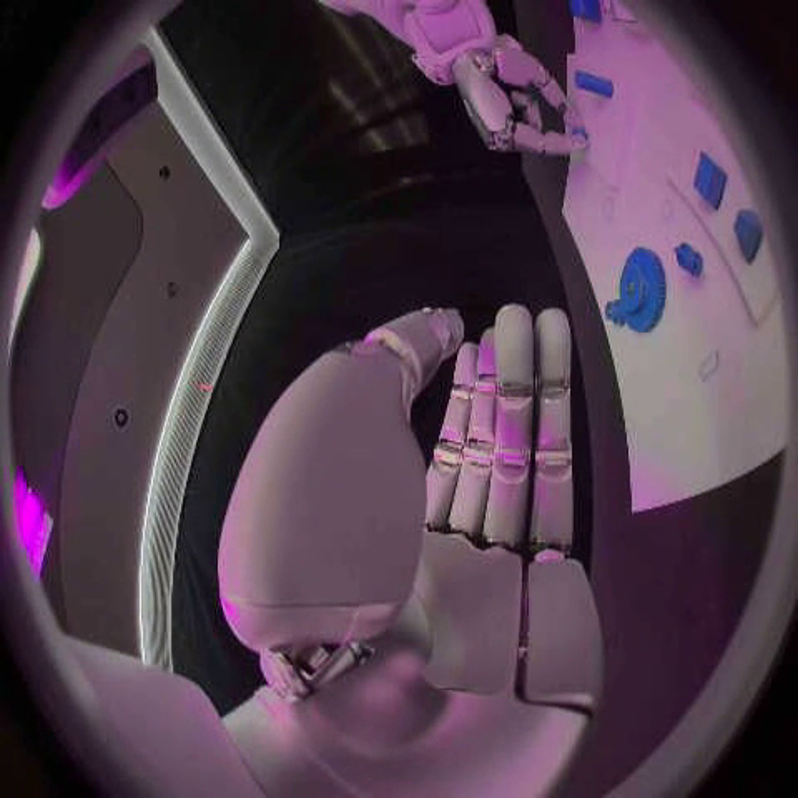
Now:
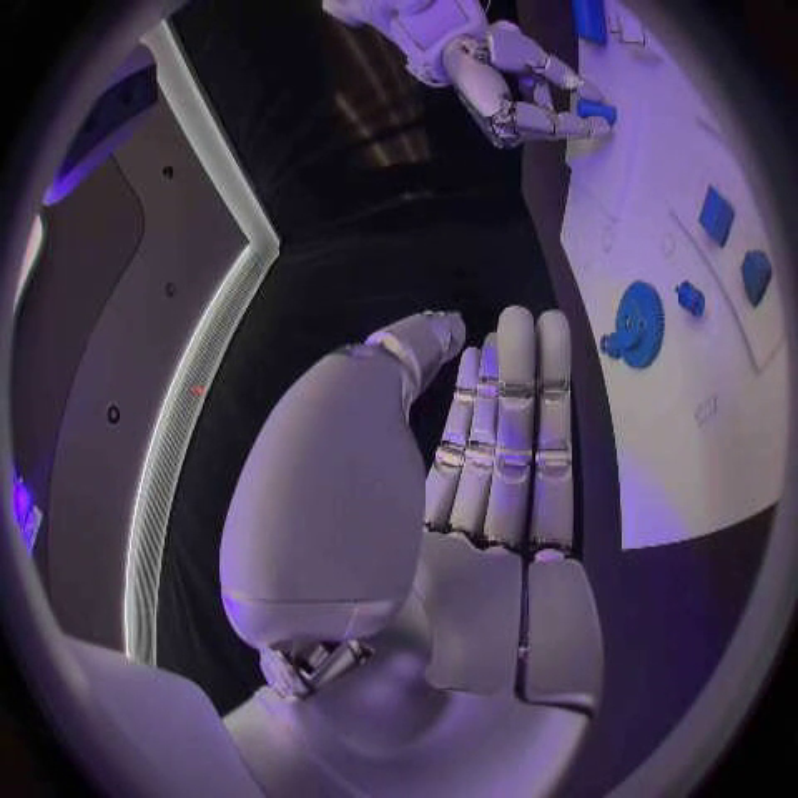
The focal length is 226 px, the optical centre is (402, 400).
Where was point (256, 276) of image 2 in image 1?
[257, 271]
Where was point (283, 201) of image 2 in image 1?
[281, 194]
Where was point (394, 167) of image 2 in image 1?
[392, 151]
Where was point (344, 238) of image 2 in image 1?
[344, 226]
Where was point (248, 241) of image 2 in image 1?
[248, 236]
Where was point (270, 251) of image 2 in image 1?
[270, 245]
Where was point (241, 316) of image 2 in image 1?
[244, 311]
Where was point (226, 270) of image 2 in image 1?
[227, 267]
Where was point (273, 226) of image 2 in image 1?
[272, 220]
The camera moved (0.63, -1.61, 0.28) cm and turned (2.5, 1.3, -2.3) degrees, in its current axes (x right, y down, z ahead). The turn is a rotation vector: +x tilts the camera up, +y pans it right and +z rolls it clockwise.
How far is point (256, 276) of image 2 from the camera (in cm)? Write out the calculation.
Match in image 1: (257, 271)
Lens distortion: too large to triangulate
Estimated depth ~ 144.8 cm
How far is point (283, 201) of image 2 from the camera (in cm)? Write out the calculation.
Match in image 1: (281, 194)
Lens distortion: too large to triangulate
Estimated depth ~ 130.4 cm
